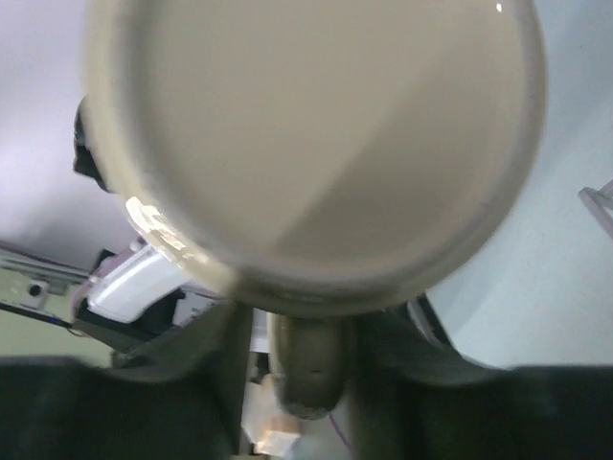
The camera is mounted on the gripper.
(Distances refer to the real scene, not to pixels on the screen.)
pixel (285, 208) distance from pixel (299, 119): 1.8cm
pixel (347, 185) distance from pixel (534, 54): 4.8cm
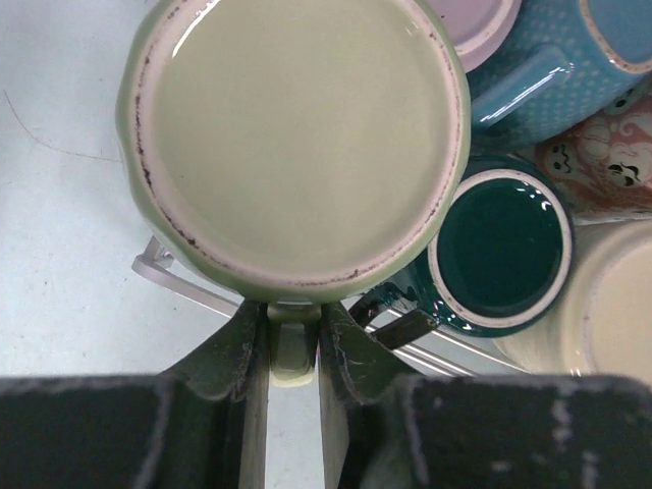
pixel (343, 348) distance from pixel (361, 378): 1.7cm
pixel (533, 142) distance from pixel (324, 128): 19.3cm
